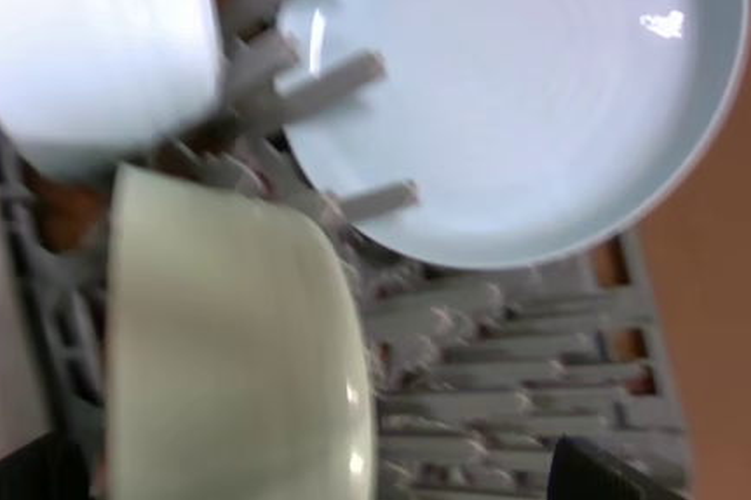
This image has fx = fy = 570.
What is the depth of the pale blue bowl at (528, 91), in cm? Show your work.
True size ≈ 15.5 cm
Edge pixels: (342, 105), (730, 105)
Size in the image = 730 - 342 = 388 px
Distance from the camera = focal length × true size / size in the image = 570 × 15.5 / 388 = 22.8 cm
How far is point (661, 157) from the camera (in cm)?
22.2
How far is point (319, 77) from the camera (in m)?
0.236
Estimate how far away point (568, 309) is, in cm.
49.2
